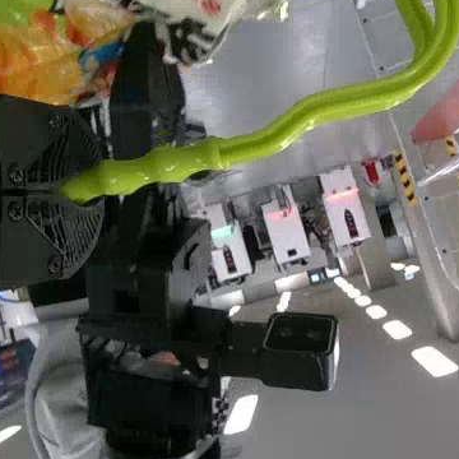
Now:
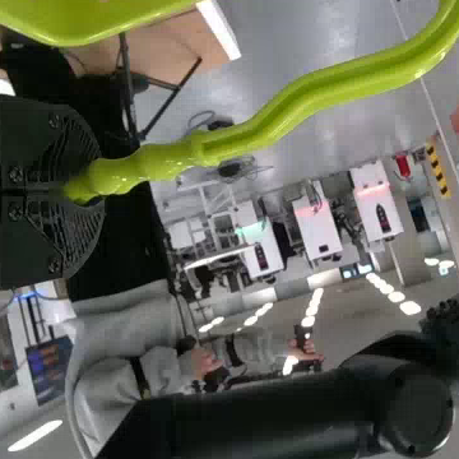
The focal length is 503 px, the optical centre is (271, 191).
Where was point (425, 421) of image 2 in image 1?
moved
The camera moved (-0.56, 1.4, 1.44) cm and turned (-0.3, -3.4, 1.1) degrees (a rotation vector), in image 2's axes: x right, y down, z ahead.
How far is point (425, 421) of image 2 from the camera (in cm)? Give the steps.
In image 1: it moved, so can't triangulate
Depth ≈ 39.9 cm
